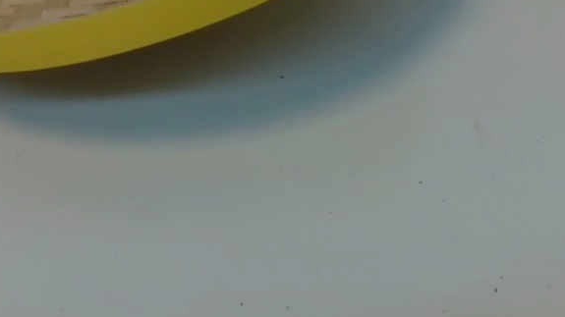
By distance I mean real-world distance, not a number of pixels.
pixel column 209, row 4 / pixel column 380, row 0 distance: 144 mm.
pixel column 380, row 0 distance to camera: 442 mm.
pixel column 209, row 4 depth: 320 mm.
